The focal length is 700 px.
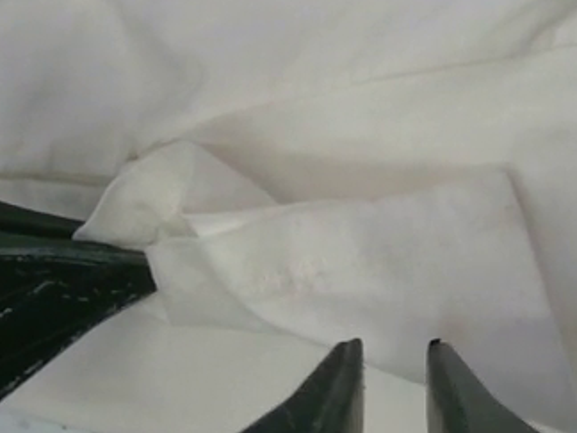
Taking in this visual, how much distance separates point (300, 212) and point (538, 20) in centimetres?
8.2

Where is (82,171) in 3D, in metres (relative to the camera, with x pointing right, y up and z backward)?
(-0.078, 0.017, -0.287)

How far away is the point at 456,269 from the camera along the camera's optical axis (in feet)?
0.601

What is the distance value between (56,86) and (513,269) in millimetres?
192

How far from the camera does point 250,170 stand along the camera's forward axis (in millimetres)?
244

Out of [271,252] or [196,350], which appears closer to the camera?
[271,252]

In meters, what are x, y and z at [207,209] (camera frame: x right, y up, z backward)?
(-0.023, 0.002, -0.216)

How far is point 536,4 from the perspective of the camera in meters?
0.182

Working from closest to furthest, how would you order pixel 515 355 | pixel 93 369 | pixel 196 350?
pixel 515 355
pixel 196 350
pixel 93 369

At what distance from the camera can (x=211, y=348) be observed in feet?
0.876

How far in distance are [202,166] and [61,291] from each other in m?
0.060

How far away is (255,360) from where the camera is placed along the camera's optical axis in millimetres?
256

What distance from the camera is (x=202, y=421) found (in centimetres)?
27.6

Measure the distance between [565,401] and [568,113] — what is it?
79 mm

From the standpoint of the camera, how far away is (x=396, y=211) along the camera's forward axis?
0.622ft

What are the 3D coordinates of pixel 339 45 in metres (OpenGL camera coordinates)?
(0.016, 0.051, -0.217)

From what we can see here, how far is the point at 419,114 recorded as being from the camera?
0.675 ft

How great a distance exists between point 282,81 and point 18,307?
107 mm

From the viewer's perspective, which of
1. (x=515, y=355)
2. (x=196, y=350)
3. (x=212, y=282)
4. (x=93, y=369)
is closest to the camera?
(x=515, y=355)

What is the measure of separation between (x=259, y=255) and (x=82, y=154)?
4.67 inches

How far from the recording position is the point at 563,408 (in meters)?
0.182

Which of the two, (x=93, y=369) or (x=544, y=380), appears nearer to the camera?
(x=544, y=380)

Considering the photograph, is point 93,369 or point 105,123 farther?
point 93,369
